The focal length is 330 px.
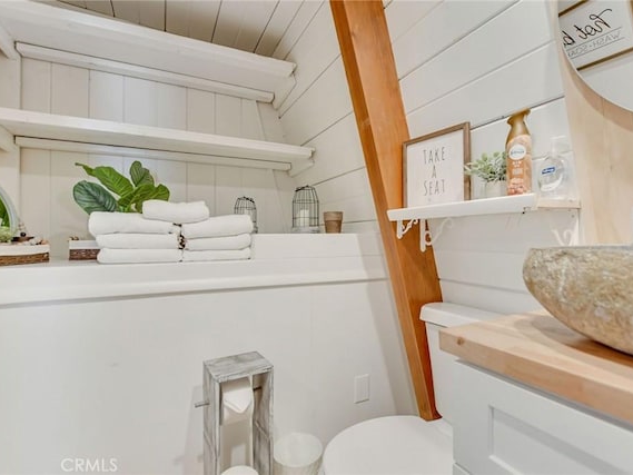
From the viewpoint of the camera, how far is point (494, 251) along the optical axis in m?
0.97

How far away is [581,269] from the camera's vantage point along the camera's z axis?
40 cm

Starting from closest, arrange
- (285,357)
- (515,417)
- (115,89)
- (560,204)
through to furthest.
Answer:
(515,417) < (560,204) < (285,357) < (115,89)

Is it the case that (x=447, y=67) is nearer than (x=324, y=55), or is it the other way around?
(x=447, y=67)

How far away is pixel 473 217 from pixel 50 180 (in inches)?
68.3

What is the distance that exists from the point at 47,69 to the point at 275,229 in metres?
1.25

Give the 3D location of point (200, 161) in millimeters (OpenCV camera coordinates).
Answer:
(-605, -398, 1767)

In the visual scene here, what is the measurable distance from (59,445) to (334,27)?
1.60 m

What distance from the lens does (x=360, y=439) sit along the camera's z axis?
1023 mm

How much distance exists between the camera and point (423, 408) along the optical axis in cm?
124

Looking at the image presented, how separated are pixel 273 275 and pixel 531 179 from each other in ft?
2.76

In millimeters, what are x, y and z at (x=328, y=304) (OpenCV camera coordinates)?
(50, 260, 1296)

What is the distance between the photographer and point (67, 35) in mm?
1322

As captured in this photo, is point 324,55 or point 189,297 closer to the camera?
point 189,297

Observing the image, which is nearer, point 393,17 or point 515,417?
point 515,417

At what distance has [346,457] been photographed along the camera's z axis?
941 millimetres

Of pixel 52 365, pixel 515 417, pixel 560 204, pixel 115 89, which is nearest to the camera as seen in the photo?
pixel 515 417

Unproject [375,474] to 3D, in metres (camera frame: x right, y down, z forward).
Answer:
(0.16, 0.63, 0.88)

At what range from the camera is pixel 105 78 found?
1.58 meters

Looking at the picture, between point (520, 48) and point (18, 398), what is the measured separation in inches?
62.1

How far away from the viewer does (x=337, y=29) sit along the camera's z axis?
43.9 inches

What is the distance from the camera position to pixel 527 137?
2.52ft

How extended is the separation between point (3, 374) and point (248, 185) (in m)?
1.27
